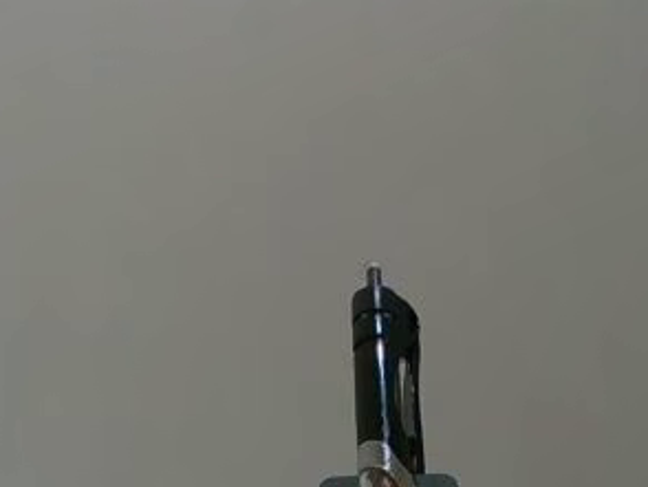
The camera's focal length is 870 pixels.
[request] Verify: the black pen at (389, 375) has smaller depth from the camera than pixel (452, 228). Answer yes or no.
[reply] Yes.
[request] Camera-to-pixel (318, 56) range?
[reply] 0.35 meters.
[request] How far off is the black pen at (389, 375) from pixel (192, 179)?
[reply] 0.22 meters.
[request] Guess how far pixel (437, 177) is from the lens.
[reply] 0.34 meters.
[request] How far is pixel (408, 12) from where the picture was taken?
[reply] 0.34 meters.
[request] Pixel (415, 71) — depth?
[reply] 0.34 meters.
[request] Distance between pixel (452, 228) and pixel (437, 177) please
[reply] 0.02 meters.
